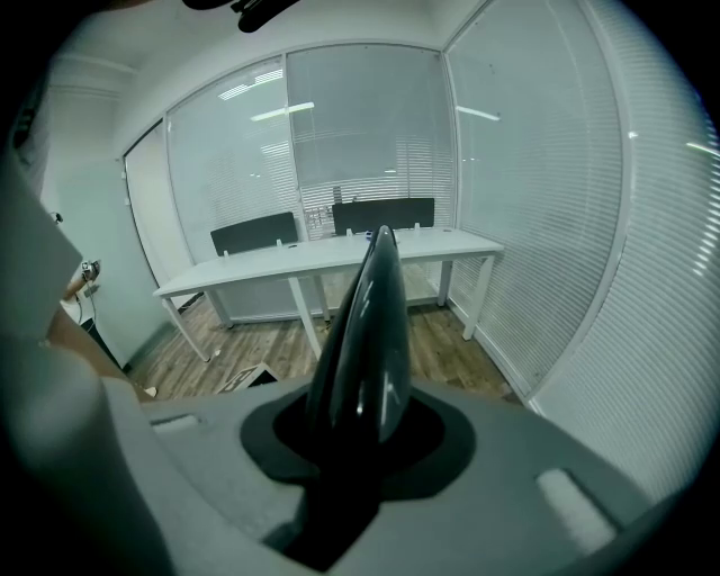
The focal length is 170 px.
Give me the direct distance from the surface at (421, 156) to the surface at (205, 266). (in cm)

about 192.7cm

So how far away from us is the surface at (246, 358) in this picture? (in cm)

about 121.1cm

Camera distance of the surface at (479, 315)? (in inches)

about 45.5in

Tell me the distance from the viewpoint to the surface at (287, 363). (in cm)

about 116.6cm

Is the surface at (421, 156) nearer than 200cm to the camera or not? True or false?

true

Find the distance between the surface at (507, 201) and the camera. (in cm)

about 73.0cm

